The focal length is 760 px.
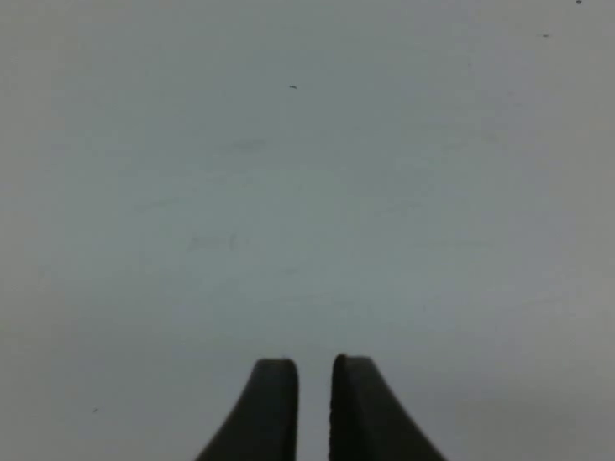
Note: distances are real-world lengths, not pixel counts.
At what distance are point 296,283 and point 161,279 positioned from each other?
49 millimetres

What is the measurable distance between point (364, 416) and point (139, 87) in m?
0.29

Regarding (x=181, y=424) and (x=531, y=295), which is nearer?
(x=181, y=424)

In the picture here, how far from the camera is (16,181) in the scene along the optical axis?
30.9 cm

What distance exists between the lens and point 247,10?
0.41 meters

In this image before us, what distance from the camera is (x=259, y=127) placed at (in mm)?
341

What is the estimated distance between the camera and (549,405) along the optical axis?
0.815 feet

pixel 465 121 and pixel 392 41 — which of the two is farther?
pixel 392 41

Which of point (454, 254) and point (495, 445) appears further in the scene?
point (454, 254)

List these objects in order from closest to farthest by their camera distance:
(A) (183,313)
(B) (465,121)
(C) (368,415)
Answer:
(C) (368,415) < (A) (183,313) < (B) (465,121)

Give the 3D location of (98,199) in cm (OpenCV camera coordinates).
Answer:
(-8.5, -1.3, 30.4)

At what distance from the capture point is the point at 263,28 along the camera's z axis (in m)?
0.40

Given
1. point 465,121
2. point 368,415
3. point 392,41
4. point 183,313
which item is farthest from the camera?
point 392,41

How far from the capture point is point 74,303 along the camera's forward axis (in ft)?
0.88

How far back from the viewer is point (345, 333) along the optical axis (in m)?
0.26

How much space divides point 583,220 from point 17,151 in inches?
9.36

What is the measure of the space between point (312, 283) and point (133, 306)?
0.07 metres

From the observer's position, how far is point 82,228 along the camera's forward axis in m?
0.29

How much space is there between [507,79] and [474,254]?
12.3 cm

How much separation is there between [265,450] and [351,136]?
0.863 feet

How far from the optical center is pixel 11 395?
24.0cm

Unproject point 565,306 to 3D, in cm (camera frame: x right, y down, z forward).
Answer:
(9.2, 2.7, 27.7)

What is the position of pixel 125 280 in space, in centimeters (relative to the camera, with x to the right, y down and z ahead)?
(-6.6, 1.8, 27.5)
